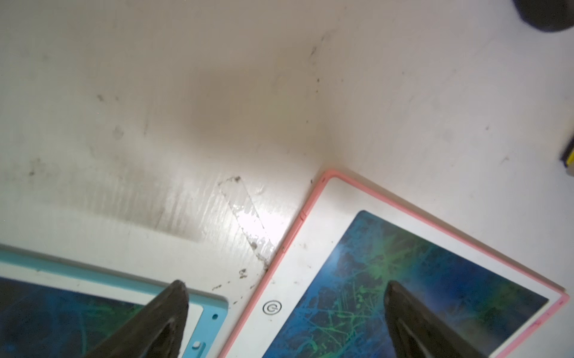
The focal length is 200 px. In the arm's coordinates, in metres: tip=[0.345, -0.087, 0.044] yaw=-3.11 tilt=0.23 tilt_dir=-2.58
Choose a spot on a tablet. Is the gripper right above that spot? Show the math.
Tablet: pixel (361, 251)
Going straight down, the gripper lands at: (275, 247)
Error right in the image ≈ 0.058 m
Error up in the image ≈ -0.011 m
Image right, in the arm's axes = (cos(yaw), sin(yaw)) = (cos(-3.11), sin(-3.11)) = (-1.000, -0.032)
Image up, in the arm's axes = (-sin(yaw), cos(yaw)) = (0.032, -1.000)
Move = error right · image right + error up · image up = 0.058 · (-1.000, -0.032) + (-0.011) · (0.032, -1.000) = (-0.058, 0.009) m
New position = tip + move = (0.345, -0.087) + (-0.058, 0.009) = (0.287, -0.078) m
Distance to move = √((-0.058)² + 0.009²) = 0.059 m
Lined up (within 0.02 m)? 0.059 ≥ 0.02, so no
